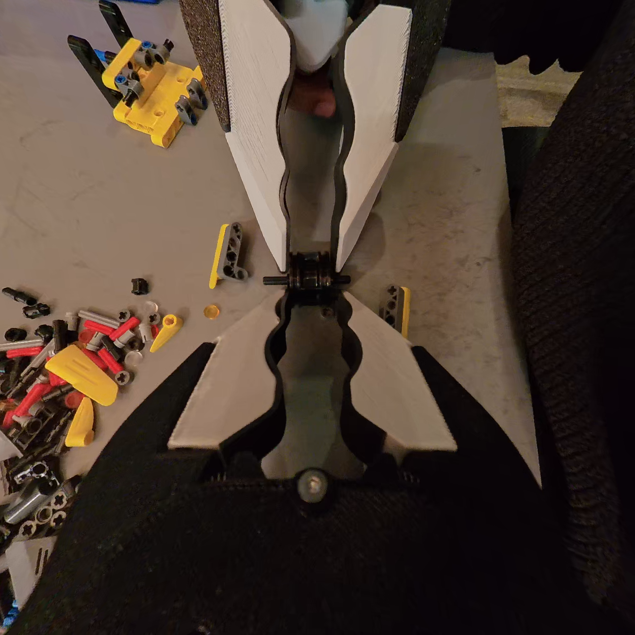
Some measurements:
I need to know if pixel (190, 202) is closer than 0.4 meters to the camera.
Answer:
Yes.
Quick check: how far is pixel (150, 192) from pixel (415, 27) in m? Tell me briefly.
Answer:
Straight-line distance, pixel (150, 192) to pixel (415, 27): 0.163 meters.
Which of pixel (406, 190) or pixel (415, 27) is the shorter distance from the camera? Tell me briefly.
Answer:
Comparing how far pixel (406, 190) and pixel (415, 27) are from the camera, the nearer is pixel (415, 27).
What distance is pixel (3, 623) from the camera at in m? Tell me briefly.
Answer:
Pixel (3, 623) is at a depth of 0.111 meters.
